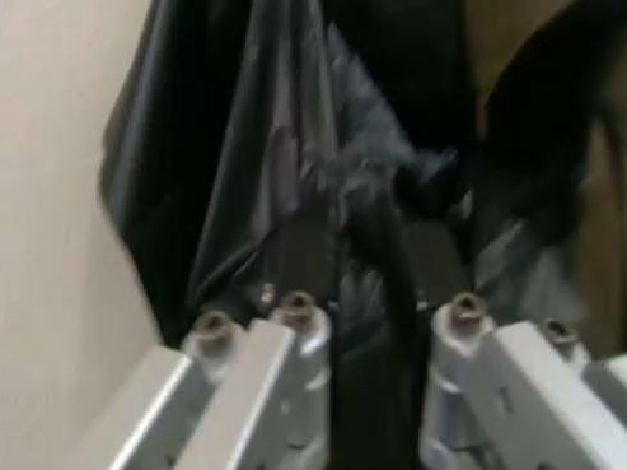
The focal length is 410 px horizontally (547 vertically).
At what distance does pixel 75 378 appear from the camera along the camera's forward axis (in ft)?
0.98

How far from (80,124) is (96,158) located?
18mm

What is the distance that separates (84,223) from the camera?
0.884 ft

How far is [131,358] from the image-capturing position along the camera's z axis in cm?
31.3

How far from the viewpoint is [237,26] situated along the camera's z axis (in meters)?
0.22

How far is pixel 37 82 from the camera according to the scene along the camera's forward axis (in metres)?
0.23

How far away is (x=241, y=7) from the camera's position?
0.22m

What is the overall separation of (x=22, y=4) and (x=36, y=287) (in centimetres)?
12.9

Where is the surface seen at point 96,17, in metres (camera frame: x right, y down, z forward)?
(-0.126, -0.095, 0.237)

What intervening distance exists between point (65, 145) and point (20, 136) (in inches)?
0.88

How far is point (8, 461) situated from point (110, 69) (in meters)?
0.22

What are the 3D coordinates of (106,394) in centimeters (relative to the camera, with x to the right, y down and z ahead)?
(-15.4, 8.9, 31.2)

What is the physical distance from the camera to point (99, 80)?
0.815 ft

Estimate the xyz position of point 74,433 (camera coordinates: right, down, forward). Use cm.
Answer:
(-17.6, 11.0, 31.0)

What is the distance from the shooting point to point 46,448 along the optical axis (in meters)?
0.30

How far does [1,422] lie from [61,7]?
20.9 centimetres

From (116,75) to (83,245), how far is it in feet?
0.28

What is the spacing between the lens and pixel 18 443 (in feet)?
0.96
